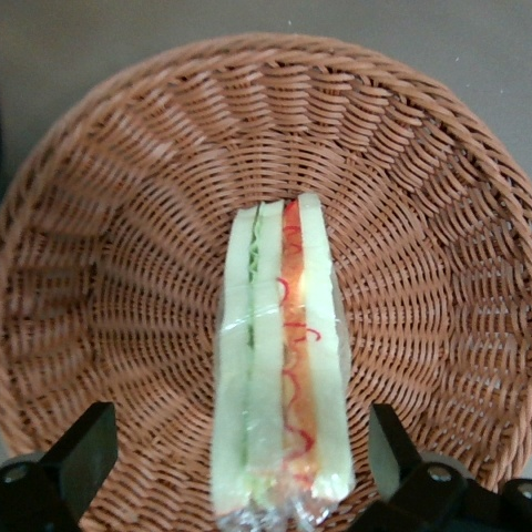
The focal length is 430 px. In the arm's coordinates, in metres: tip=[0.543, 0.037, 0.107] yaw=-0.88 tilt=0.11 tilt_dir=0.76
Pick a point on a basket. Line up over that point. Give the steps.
Basket: at (451, 222)
Where the gripper would land: (245, 409)
Offset right in the image ≈ 0.109 m
Offset up in the image ≈ 0.074 m
Image right, in the arm's axes = (cos(yaw), sin(yaw)) = (cos(-0.88), sin(-0.88)) = (0.637, -0.771)
Image up, in the arm's axes = (-sin(yaw), cos(yaw)) = (0.771, 0.637)
Move = offset right × image right + offset up × image up = 0.109 × (0.637, -0.771) + 0.074 × (0.771, 0.637) = (0.126, -0.037) m
Target = tip + move = (0.543, 0.037) + (0.126, -0.037) = (0.669, 0.000) m
Distance to move = √(0.126² + (-0.037)²) = 0.131 m
Lined up to begin with (within 0.02 m)? 0.131 ≥ 0.02, so no
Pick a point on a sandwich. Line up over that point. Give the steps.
Sandwich: at (282, 365)
Where the gripper would land: (245, 409)
Offset right in the image ≈ 0.013 m
Offset up in the image ≈ 0.016 m
Image right, in the arm's axes = (cos(yaw), sin(yaw)) = (cos(-0.88), sin(-0.88)) = (0.637, -0.771)
Image up, in the arm's axes = (-sin(yaw), cos(yaw)) = (0.771, 0.637)
Move = offset right × image right + offset up × image up = 0.013 × (0.637, -0.771) + 0.016 × (0.771, 0.637) = (0.021, 0.000) m
Target = tip + move = (0.543, 0.037) + (0.021, 0.000) = (0.564, 0.037) m
Distance to move = √(0.021² + 0.000²) = 0.021 m
Lined up to begin with (within 0.02 m)? 0.021 ≥ 0.02, so no
